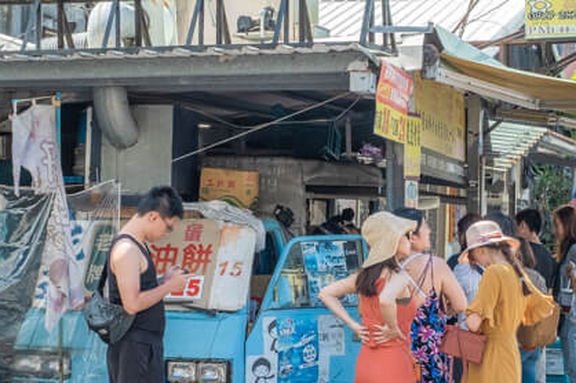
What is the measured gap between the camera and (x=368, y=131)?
48.5 feet

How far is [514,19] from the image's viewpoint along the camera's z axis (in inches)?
821

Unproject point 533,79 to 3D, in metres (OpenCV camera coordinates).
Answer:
(2.21, -1.01, 10.26)

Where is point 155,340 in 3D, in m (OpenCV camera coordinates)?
(-0.79, 0.89, 6.95)

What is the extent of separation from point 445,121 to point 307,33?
5.46 feet

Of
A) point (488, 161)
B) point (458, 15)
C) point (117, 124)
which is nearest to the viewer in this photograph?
point (117, 124)

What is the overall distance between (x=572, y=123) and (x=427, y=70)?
600 centimetres

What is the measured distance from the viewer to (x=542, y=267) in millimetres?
9409

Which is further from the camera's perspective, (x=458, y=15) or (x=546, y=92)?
(x=458, y=15)

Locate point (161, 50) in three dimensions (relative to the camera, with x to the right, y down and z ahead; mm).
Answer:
(-994, -1117, 9128)

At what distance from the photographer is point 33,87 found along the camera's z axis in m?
10.0

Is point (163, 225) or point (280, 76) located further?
point (280, 76)

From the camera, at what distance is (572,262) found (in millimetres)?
9629

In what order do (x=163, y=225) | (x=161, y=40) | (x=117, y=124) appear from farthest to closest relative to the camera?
(x=161, y=40)
(x=117, y=124)
(x=163, y=225)

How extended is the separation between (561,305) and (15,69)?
16.3ft

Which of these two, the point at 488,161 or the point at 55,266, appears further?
the point at 488,161

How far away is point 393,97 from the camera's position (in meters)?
8.27

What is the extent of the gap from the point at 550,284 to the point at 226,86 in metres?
3.15

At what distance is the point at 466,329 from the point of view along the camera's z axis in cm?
669

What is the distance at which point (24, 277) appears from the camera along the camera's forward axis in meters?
8.60

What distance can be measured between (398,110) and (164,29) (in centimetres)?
470

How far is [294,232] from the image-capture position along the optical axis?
44.1ft

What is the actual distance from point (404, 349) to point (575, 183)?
18246 mm
